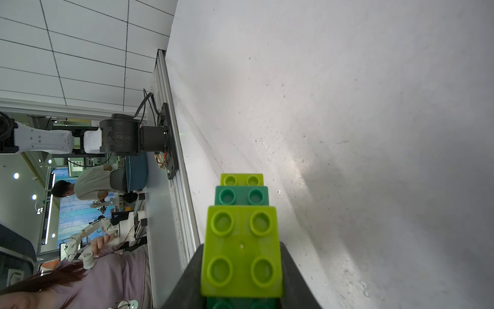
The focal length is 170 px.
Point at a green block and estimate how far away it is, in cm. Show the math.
Location: (240, 272)
Edge pixels: (203, 250), (280, 252)
Size in the image = √((280 − 203)² + (252 − 250)²) = 77 px
Actual size ≈ 3.4 cm
Distance = focal length × actual size / size in the image = 170 × 3.4 / 77 = 7.5 cm
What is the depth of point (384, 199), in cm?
10.2
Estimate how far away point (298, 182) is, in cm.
15.0
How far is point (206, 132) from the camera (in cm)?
29.5
